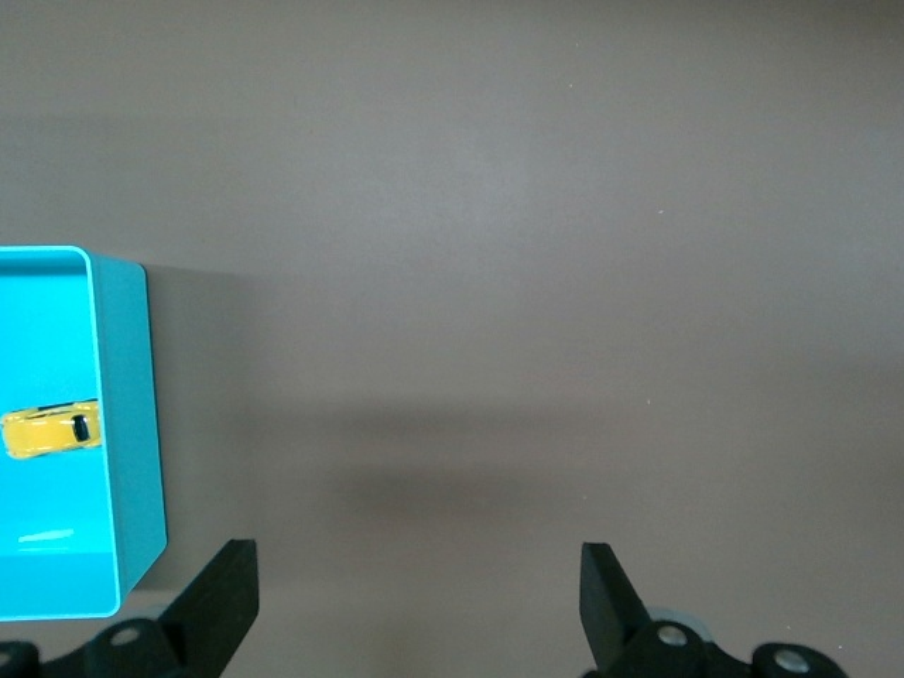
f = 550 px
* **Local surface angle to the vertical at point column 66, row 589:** 6 deg
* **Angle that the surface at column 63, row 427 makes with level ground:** 5 deg
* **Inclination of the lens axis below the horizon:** 83 deg
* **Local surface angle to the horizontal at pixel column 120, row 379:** 85 deg
